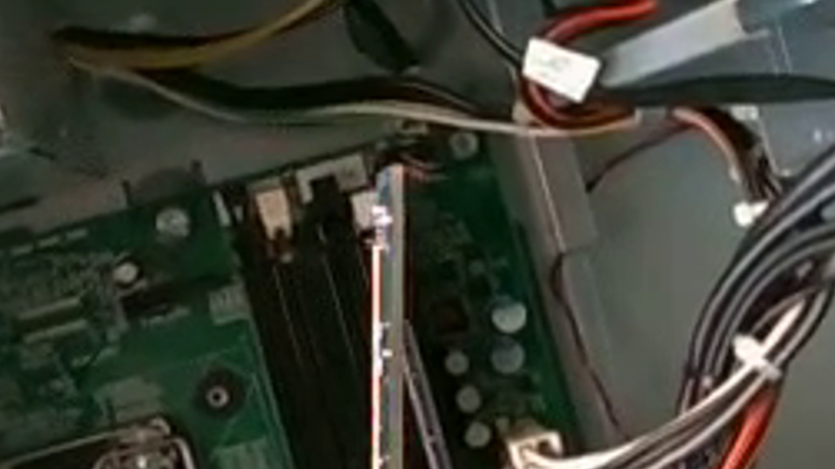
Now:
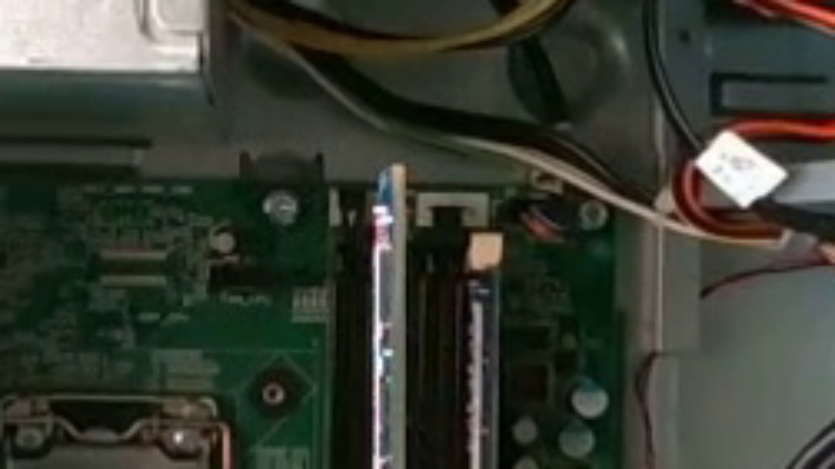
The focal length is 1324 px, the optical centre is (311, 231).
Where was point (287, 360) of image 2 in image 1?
[222, 362]
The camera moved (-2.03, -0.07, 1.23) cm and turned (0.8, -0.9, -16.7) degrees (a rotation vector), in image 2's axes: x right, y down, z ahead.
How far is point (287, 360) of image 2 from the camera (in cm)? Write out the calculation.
Match in image 1: (222, 362)
Lens distortion: small
Corrected for the turn = (222, 362) rotated by (-0.8, 0.9, 16.7) degrees = (206, 352)
Shift in x = 206 - 287 = -81 px
Pixels from centre = 206 - 311 = -105 px
Depth = (focal length · move right - pixels from centre · move ahead) / shift = (1324 · (-2.03) - (-105) · 1.23) / (-81) = (-2687.72 - (-129.15)) / (-81) = -2558.57 / (-81) = 31.6 cm
